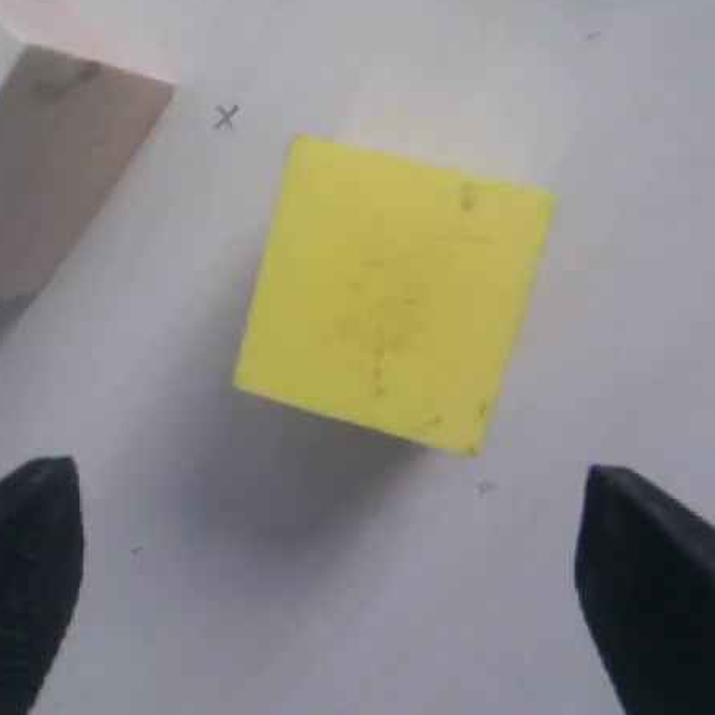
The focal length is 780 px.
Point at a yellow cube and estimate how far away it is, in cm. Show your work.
Location: (394, 282)
Endpoints: (360, 422), (425, 165)
Size in the image = sqrt((425 - 360)^2 + (422 - 165)^2) = 265 px
Physical size ≈ 5.8 cm
Depth = focal length * physical size / size in the image = 780 * 5.8 / 265 = 17.1 cm
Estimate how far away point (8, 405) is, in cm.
26.3
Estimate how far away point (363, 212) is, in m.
0.168
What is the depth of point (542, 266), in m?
0.224
